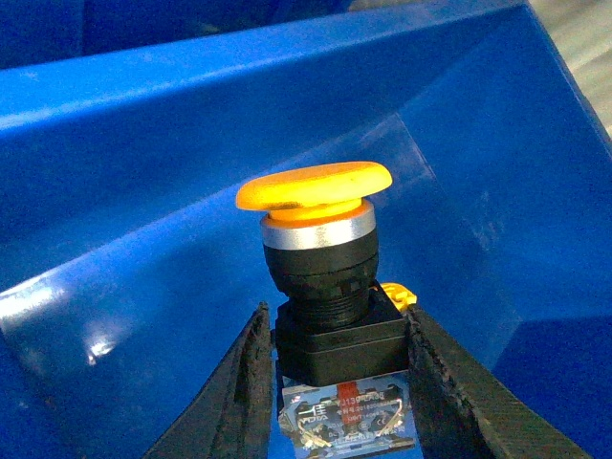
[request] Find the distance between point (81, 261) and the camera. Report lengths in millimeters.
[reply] ~249mm
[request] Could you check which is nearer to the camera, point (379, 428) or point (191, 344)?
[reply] Point (379, 428)
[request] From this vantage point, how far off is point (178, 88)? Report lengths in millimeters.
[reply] ~134mm
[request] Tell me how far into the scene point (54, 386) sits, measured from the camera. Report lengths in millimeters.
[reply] ~228mm
